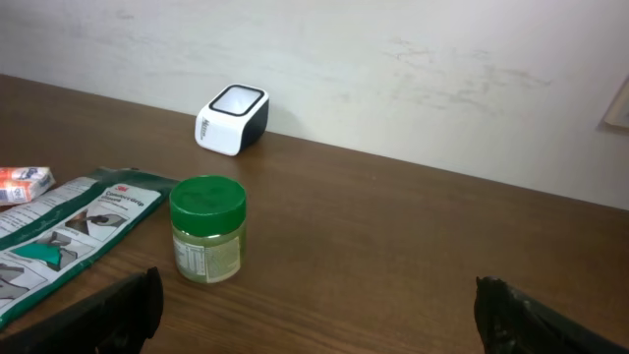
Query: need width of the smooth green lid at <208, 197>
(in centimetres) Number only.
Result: 6.0
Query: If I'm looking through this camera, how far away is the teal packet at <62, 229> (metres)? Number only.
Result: 0.314
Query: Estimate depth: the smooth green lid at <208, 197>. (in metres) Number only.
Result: 0.280
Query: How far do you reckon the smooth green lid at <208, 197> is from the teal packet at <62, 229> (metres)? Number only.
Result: 0.165
